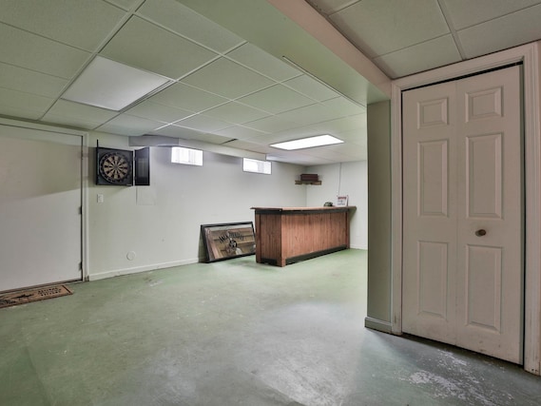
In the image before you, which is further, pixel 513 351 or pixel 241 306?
pixel 241 306

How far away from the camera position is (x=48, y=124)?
13.0 feet

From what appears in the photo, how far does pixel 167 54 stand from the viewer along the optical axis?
2.20 m

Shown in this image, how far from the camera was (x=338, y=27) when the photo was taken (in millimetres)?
1899

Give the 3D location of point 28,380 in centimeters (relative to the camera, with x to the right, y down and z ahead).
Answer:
(-168, 123, 187)

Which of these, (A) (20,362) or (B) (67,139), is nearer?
(A) (20,362)

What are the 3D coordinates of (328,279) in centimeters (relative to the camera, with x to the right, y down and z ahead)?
(94, 125, 455)

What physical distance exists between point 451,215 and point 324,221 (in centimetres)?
433

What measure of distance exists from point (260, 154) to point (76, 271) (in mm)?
4329

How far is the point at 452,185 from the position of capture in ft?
7.84

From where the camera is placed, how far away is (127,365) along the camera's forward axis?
6.77 feet

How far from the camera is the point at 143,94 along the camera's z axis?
9.85ft

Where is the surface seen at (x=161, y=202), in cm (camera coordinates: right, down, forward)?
(-208, -2, 519)

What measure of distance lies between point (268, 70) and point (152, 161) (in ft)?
11.2

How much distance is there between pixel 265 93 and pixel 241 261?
377cm

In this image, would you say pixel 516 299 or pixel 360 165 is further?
pixel 360 165

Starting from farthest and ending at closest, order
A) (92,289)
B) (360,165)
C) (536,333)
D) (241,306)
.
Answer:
(360,165) > (92,289) > (241,306) > (536,333)

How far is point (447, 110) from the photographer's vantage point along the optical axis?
7.93 feet

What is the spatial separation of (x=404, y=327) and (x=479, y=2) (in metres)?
2.52

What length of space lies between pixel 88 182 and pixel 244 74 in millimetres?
3304

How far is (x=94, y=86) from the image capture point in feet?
8.98

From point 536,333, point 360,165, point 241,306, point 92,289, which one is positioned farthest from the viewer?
point 360,165

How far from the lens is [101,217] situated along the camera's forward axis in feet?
14.6
